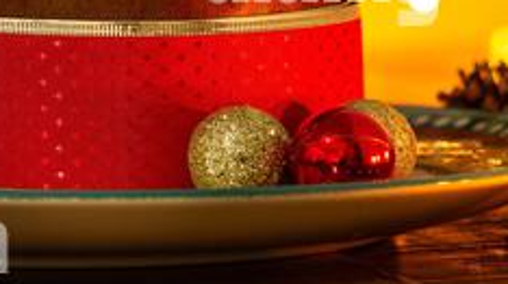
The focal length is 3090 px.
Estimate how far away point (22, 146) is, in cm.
117.6
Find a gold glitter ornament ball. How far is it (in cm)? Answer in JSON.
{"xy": [237, 148], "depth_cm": 114.0}
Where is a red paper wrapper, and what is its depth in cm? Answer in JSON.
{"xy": [105, 92], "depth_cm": 116.3}
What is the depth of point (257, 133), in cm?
114.8
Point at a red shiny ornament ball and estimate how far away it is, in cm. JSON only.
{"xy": [341, 150], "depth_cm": 113.5}
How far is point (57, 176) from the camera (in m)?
1.171
